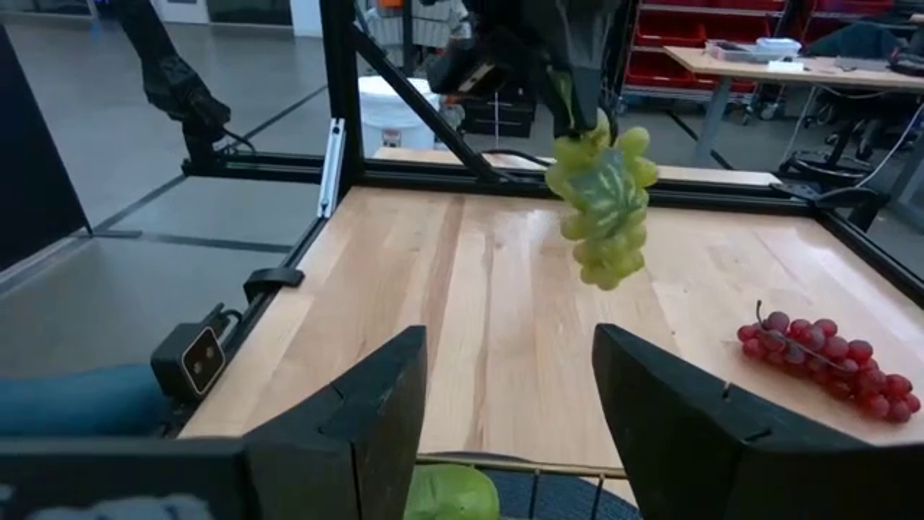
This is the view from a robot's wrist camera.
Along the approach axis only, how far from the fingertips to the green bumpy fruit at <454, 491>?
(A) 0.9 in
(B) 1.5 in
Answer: B
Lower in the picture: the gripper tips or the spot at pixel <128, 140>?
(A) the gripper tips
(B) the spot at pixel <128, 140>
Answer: A
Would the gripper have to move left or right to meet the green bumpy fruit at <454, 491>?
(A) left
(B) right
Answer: A
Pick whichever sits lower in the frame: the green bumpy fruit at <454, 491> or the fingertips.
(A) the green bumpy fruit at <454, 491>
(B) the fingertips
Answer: A
